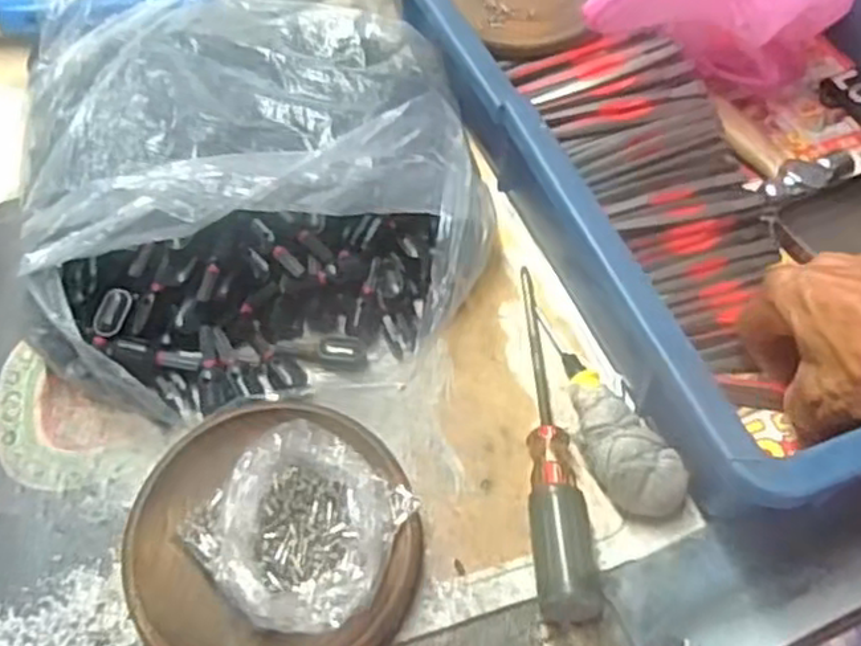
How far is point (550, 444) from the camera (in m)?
0.38
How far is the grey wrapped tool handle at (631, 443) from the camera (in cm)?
37.0
